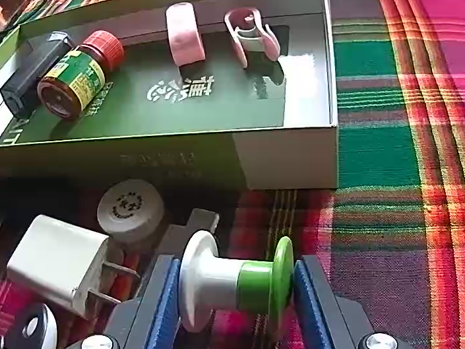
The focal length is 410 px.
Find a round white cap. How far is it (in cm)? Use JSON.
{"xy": [131, 210], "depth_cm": 15.5}
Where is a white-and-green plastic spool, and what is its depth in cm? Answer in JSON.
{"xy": [237, 284], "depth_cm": 11.5}
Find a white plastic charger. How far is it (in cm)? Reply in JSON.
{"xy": [62, 264], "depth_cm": 14.2}
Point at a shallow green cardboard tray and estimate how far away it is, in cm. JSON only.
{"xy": [131, 159], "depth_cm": 16.4}
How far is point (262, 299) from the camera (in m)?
0.113
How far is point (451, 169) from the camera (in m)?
0.156
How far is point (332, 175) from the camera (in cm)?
15.7
